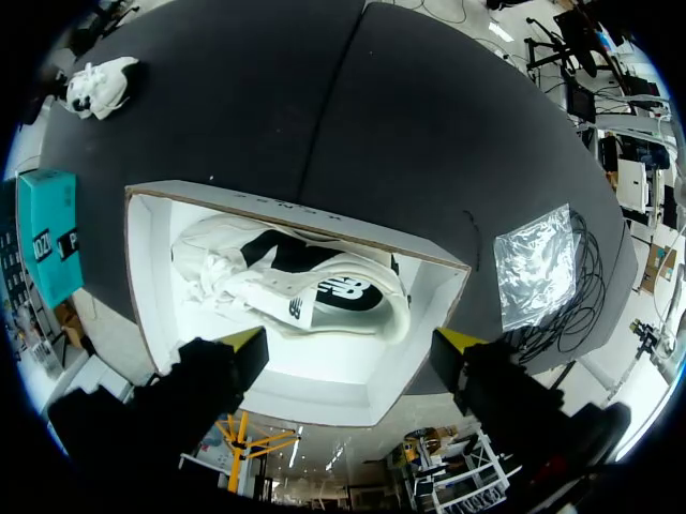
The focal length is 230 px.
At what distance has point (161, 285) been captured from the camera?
9.89 inches

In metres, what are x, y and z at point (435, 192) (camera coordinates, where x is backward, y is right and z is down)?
(-0.278, 0.119, -0.080)

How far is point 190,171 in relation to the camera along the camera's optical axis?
0.242 metres

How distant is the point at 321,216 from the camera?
230 millimetres

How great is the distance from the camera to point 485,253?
31.2 cm

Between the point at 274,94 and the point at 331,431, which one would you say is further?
the point at 331,431

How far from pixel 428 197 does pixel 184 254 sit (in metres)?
0.310

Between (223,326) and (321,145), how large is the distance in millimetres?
304

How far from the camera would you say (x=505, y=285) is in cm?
32.6

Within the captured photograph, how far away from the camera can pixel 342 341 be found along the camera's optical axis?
33.2cm

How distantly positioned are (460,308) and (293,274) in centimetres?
28.8

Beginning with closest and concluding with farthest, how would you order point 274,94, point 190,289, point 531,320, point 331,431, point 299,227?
point 299,227 → point 190,289 → point 274,94 → point 531,320 → point 331,431

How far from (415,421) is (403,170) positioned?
2.467 meters

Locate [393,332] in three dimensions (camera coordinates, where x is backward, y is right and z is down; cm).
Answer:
(-21.2, 4.7, 8.0)

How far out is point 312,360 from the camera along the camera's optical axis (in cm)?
34.1

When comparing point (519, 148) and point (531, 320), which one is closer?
point (519, 148)

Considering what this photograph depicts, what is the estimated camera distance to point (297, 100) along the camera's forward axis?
0.753 ft

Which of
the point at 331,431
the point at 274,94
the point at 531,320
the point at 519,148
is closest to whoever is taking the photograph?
the point at 274,94

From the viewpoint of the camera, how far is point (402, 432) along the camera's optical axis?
182.7cm

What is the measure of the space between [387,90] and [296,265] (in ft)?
0.794

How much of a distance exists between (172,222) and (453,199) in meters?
0.403

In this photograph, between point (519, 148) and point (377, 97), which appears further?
point (519, 148)

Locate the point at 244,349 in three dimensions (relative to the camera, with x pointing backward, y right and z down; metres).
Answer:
(-0.078, -0.041, 0.039)
